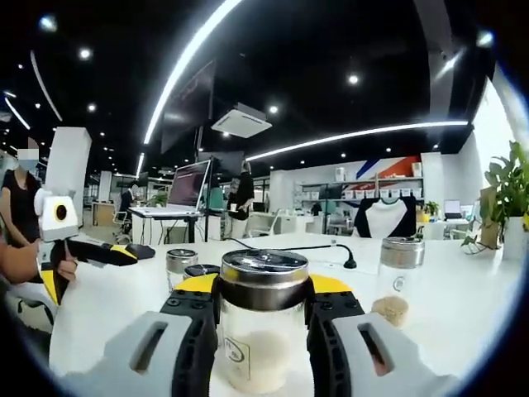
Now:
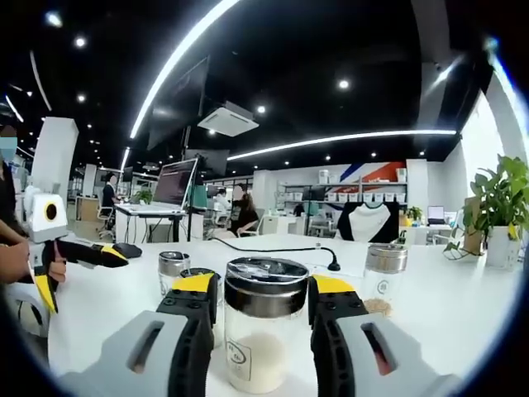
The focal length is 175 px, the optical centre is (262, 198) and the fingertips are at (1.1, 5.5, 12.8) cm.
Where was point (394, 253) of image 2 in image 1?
[409, 246]
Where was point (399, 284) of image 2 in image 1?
[416, 280]
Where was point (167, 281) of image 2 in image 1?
[175, 280]
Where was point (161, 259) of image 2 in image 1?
[169, 256]
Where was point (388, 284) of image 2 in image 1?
[404, 280]
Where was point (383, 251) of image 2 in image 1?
[398, 243]
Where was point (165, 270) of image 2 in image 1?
[173, 267]
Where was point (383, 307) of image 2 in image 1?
[399, 305]
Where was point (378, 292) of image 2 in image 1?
[394, 289]
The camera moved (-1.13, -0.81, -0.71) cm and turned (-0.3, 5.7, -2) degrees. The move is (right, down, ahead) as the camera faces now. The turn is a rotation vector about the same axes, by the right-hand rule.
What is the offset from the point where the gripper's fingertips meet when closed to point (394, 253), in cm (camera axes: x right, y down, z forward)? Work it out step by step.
Same point in image 1: (409, 246)
Lens distortion: too large to triangulate
Depth ~ 13.9 cm
Right of the camera ~ 13.8 cm
Down from the camera ~ 5.9 cm
Offset = (right, down, depth) - fingertips = (13.8, 5.9, 13.9) - (1.1, 5.5, 12.8) = (12.7, 0.4, 1.1) cm
Is that point where the fingertips would close? no
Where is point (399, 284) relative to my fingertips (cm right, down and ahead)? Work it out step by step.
Same point in image 1: (416, 280)
Lens distortion: too large to triangulate
Depth ~ 13.4 cm
Right of the camera ~ 15.5 cm
Down from the camera ~ 9.7 cm
Offset = (right, down, depth) - fingertips = (15.5, 9.7, 13.4) - (1.1, 5.5, 12.8) = (14.4, 4.2, 0.6) cm
Is that point where the fingertips would close? no
